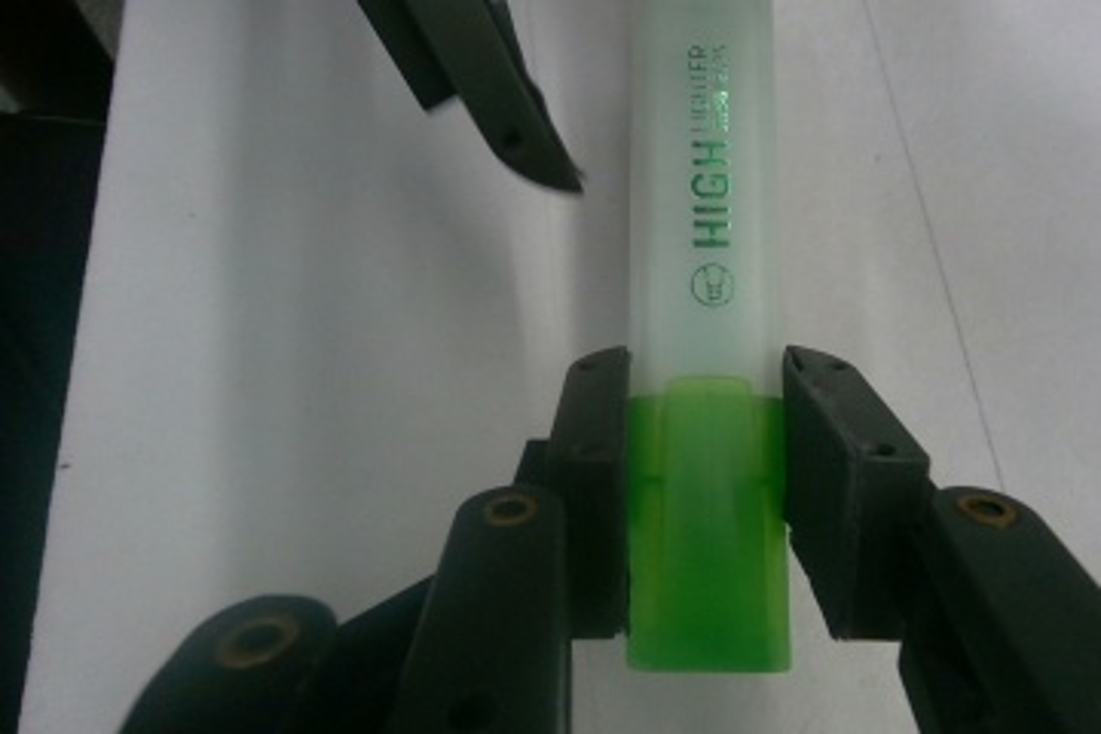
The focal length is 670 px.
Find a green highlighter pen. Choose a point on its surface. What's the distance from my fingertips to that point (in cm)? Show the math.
Where the fingertips would meet: at (699, 405), depth ≈ 11.2 cm
Green highlighter pen: at (708, 548), depth ≈ 8.0 cm
Forward = object depth - fingertip depth = 8.0 - 11.2 = -3.2 cm
Right of the fingertips ≈ -0.1 cm
Down from the fingertips ≈ 1.6 cm
Total distance = sqrt(forward^2 + right^2 + down^2) = sqrt((-3.2)^2 + (-0.1)^2 + 1.6^2) = 3.6 cm
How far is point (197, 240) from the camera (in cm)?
15.6
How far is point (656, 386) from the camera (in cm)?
8.6
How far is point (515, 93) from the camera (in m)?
0.093
